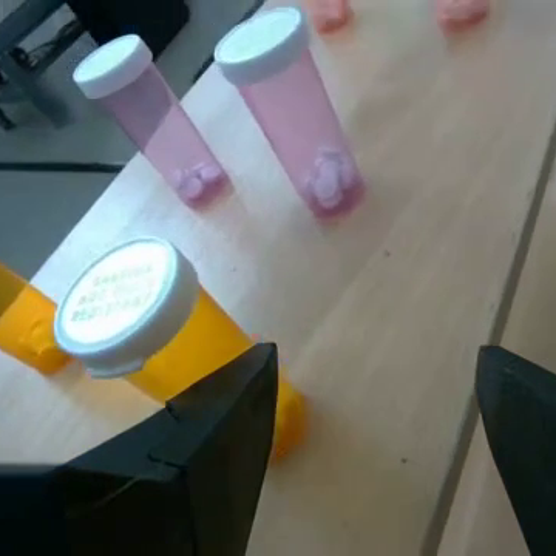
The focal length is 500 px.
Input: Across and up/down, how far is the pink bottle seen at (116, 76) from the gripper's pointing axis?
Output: 86 mm left, 63 mm up.
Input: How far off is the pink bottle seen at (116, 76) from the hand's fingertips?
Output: Roughly 135 mm.
